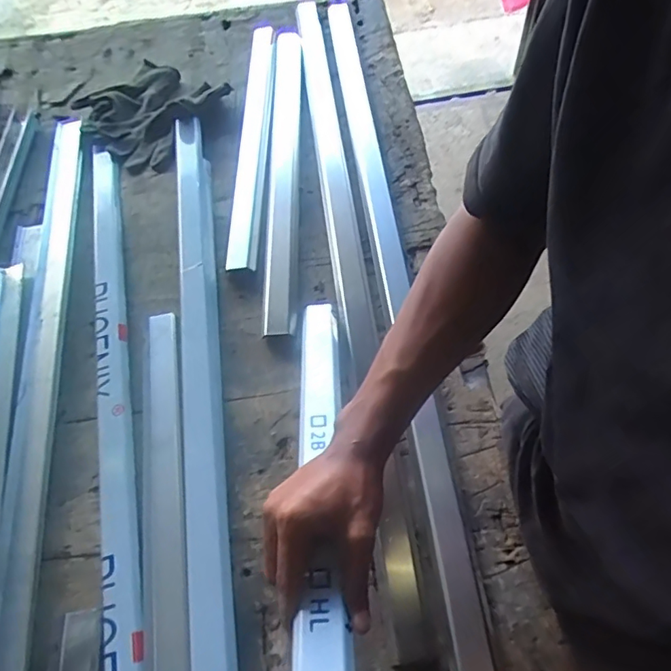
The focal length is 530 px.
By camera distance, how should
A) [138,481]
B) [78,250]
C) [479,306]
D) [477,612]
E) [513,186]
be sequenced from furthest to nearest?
[78,250]
[138,481]
[477,612]
[479,306]
[513,186]

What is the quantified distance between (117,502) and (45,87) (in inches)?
33.02

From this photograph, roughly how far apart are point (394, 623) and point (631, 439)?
0.30 meters

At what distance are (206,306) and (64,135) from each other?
17.56 inches

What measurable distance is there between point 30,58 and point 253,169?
1.865ft

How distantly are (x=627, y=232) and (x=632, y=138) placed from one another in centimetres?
4.7

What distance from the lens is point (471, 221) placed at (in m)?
0.41

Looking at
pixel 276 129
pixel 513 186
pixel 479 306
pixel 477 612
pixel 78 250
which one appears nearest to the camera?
pixel 513 186

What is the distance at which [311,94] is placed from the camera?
884mm

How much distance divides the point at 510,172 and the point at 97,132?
73.1 cm

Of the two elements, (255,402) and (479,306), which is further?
(255,402)

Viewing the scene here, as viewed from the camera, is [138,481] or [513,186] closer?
[513,186]

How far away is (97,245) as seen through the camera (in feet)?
2.43

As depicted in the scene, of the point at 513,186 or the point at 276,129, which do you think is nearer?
the point at 513,186

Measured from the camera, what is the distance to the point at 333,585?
0.39 metres

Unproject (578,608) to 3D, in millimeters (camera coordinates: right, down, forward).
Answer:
(189, 211, 406)

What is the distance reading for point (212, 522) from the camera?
553 millimetres

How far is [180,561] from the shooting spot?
54.1cm

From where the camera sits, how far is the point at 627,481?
328 mm

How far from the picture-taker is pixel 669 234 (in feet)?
0.83

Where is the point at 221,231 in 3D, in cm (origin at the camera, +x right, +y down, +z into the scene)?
(-16.5, -15.0, 76.2)

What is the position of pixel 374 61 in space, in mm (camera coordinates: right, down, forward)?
(67, -473, 910)

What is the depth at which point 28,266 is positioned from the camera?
0.76m
